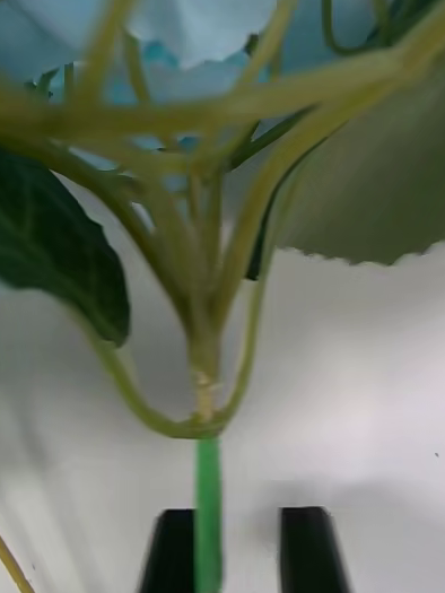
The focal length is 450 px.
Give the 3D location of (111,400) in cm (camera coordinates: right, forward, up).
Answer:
(-3.2, 12.9, -3.0)

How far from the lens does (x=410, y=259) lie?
102mm

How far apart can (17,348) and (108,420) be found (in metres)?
0.036

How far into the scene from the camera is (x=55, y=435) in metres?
0.135

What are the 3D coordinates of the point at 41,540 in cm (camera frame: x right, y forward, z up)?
(-5.8, 14.3, -7.9)

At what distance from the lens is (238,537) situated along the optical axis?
4.86 inches

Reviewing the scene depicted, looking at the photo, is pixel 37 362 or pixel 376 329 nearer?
pixel 376 329

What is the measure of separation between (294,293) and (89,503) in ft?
0.297

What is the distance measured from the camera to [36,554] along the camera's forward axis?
14.4 centimetres

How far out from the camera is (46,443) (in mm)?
137

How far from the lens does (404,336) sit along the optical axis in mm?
104

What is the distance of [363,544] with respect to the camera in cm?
11.4

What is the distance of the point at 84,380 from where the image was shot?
0.427 ft

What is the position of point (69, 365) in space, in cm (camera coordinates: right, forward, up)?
(-4.5, 13.1, -2.0)

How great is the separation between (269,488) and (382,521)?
0.098ft

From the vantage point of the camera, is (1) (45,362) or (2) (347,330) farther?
(1) (45,362)

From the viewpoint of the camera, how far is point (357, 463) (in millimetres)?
112

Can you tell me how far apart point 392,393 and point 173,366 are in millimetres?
57

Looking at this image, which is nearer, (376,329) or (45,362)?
(376,329)

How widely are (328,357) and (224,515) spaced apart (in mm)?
55

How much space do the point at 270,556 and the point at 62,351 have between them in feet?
0.271
